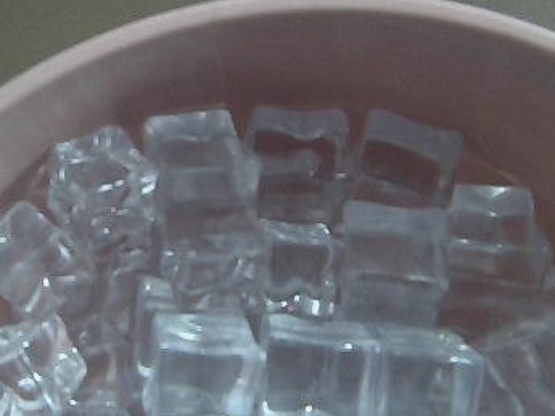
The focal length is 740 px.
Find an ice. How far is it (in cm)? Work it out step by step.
Position in the image: (407, 159)
Edge pixels: (356, 150), (453, 178)
Apparent size = sqrt((453 - 356)**2 + (178 - 150)**2) = 101 px
Actual size ~ 2.3 cm
Depth = focal length * actual size / apparent size = 740 * 2.3 / 101 = 16.9 cm
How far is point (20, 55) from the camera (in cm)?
22.1
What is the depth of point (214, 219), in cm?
17.1
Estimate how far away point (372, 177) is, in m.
0.175
